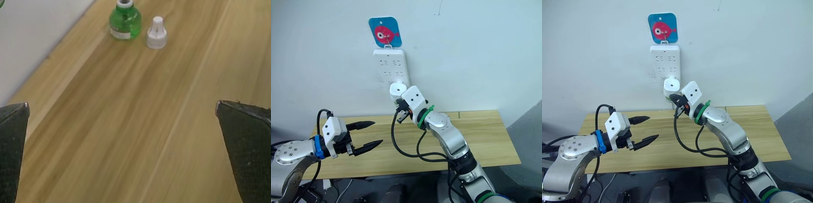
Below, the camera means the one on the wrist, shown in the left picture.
Q1. The small white cap @ 157,32 width? Use inches. Digits only.
A1. 1.1

Q2. Give the depth of the small white cap @ 157,32 relative to the camera. Use inches. Digits only.
A2. 16.0

Q3. Give me the longest visible dimension of the small white cap @ 157,32. Use inches. Digits only.
A3. 1.7

